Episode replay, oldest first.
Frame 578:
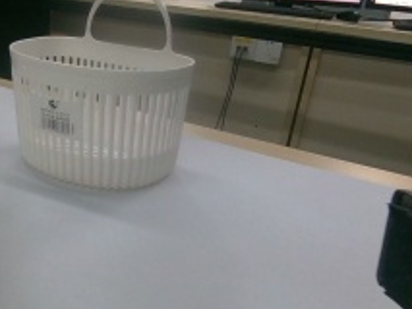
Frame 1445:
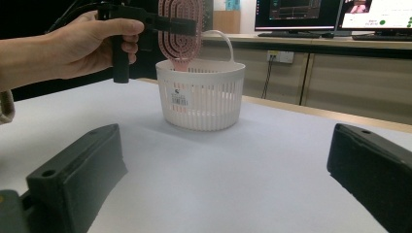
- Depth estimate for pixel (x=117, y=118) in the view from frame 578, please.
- 31.0 centimeters
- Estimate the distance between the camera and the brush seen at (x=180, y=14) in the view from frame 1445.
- 33.6 centimeters
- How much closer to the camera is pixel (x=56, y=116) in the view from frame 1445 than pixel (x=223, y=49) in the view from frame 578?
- 111.4 centimeters
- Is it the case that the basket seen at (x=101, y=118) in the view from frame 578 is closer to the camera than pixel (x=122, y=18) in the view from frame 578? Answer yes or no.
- Yes
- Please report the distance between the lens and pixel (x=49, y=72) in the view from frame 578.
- 29.9 centimeters
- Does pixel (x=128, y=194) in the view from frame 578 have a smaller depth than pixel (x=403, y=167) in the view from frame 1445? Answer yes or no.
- No
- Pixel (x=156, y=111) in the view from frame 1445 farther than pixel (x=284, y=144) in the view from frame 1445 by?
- 12.4 centimeters
